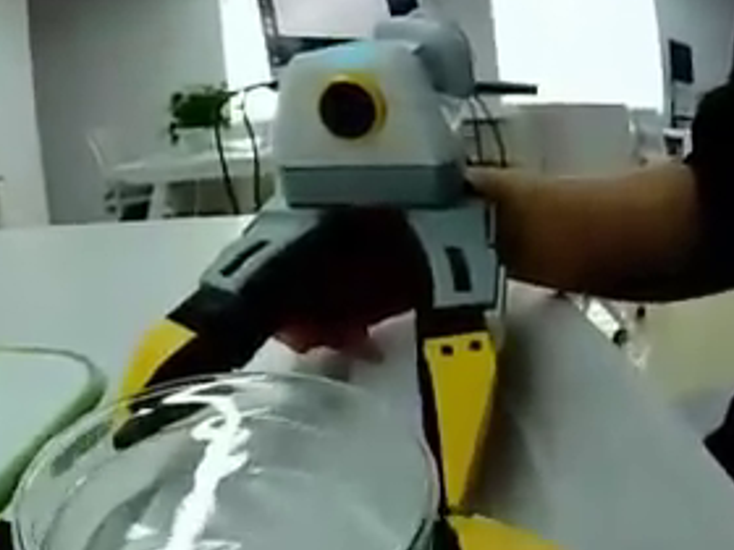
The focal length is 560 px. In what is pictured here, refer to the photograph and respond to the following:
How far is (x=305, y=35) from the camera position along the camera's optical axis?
83.4 centimetres

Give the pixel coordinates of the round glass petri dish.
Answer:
(224, 519)

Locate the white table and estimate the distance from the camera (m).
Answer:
[622,485], 0.172 m

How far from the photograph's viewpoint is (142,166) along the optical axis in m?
2.087

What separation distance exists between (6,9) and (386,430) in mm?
4868

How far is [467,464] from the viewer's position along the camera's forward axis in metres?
0.136

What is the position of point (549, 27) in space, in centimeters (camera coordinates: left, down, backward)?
(-174.2, -212.3, -443.8)

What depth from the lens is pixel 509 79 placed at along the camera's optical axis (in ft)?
15.047

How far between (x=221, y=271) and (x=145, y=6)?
4.991 m

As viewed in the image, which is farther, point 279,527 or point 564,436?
point 564,436

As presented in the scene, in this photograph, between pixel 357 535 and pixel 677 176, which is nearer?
pixel 357 535

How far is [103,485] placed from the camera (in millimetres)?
135

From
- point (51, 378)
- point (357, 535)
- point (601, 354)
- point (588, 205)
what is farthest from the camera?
point (588, 205)

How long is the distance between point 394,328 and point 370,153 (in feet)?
0.442

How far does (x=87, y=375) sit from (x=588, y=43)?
518.1 cm

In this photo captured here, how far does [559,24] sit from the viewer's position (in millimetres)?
4420

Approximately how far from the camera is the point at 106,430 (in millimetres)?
145

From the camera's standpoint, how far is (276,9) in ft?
2.630

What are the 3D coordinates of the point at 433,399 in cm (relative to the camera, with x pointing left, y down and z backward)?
(-2.0, 3.4, -15.3)
